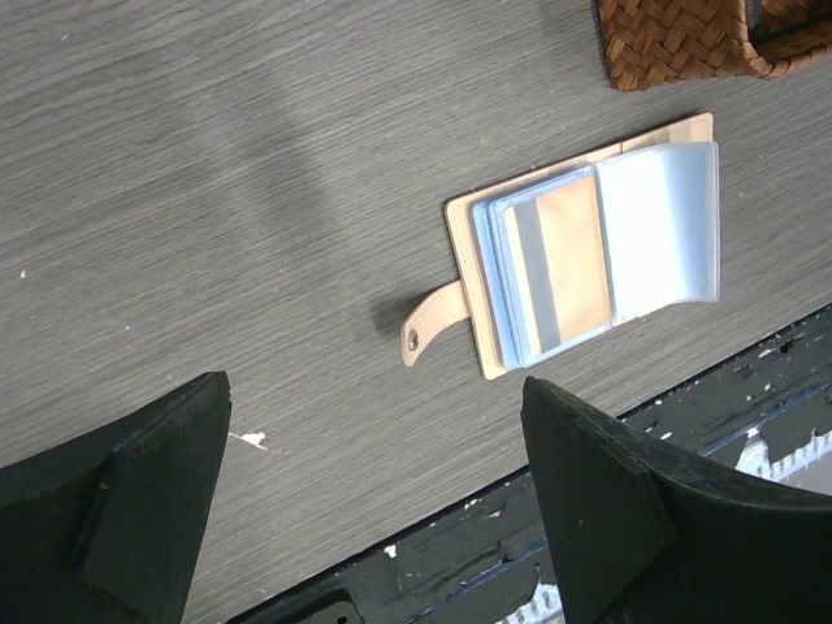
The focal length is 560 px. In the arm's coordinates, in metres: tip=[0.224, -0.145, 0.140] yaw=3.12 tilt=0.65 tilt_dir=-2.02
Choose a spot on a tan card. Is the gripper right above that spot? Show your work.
Tan card: at (563, 252)
Going straight down, the gripper lands at: (294, 278)
Error right in the image: about 0.139 m
Error up in the image: about 0.007 m
Image right, in the arm's axes = (cos(yaw), sin(yaw)) = (cos(3.12), sin(3.12)) = (-1.000, 0.022)
Image up, in the arm's axes = (-sin(yaw), cos(yaw)) = (-0.022, -1.000)
Move = error right * image right + error up * image up = 0.139 * (-1.000, 0.022) + 0.007 * (-0.022, -1.000) = (-0.139, -0.004) m
Target = tip + move = (0.224, -0.145) + (-0.139, -0.004) = (0.085, -0.149) m
Distance to move = sqrt((-0.139)^2 + (-0.004)^2) = 0.139 m
Lined up (within 0.02 m)? 0.139 >= 0.02, so no
